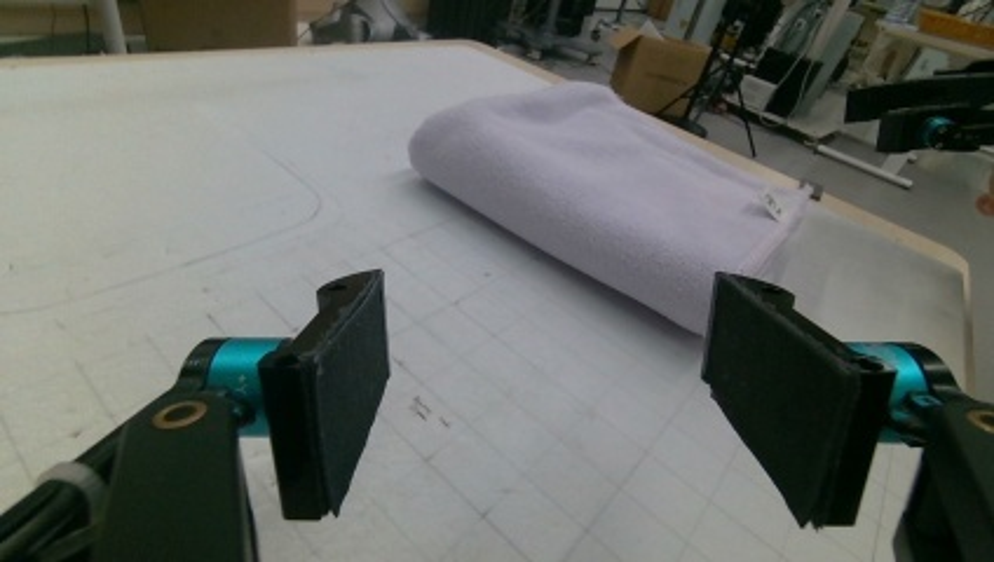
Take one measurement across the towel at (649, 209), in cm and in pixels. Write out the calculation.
True size ≈ 17.3 cm
Edge pixels: (455, 106), (767, 272)
Apparent size = sqrt((767 - 455)^2 + (272 - 106)^2) = 353 px
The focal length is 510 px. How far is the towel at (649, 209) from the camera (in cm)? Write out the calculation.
Distance from the camera = focal length * true size / apparent size = 510 * 17.3 / 353 = 25.0 cm
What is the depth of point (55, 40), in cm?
177.4
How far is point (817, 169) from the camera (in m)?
2.55
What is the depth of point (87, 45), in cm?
175.8
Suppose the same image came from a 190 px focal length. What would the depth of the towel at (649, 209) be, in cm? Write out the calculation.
Distance from the camera = focal length * true size / apparent size = 190 * 17.3 / 353 = 9.3 cm
